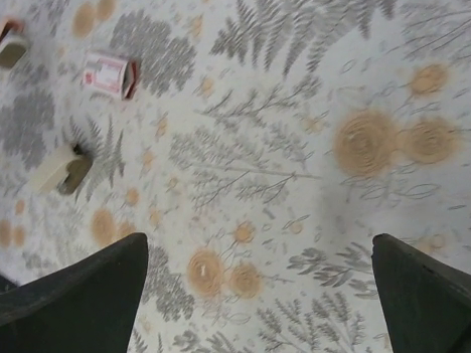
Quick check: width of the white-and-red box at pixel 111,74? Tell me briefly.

Roughly 0.038m.

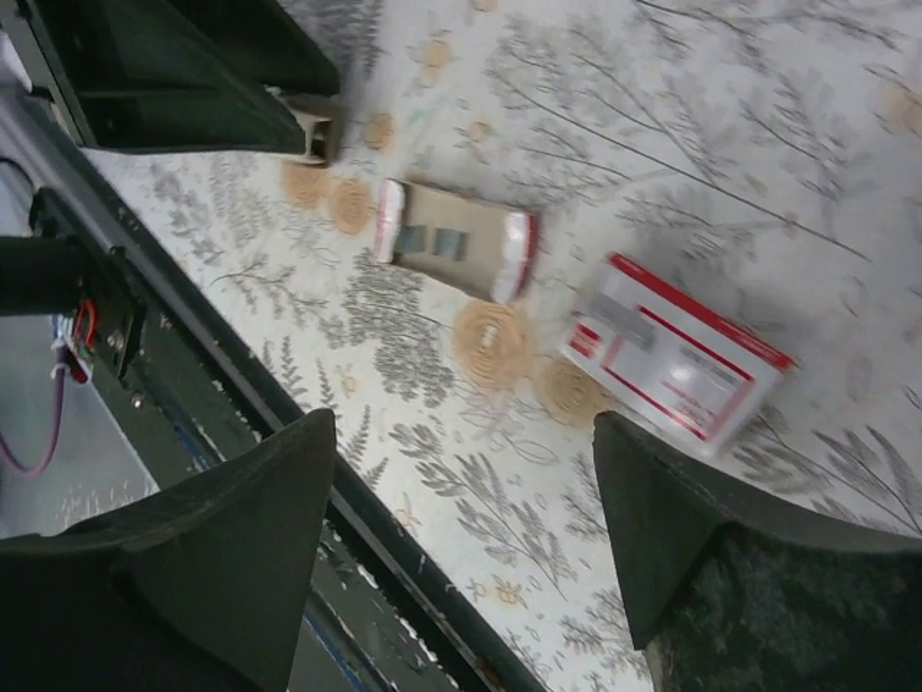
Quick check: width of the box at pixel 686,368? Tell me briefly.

Roughly 0.041m.

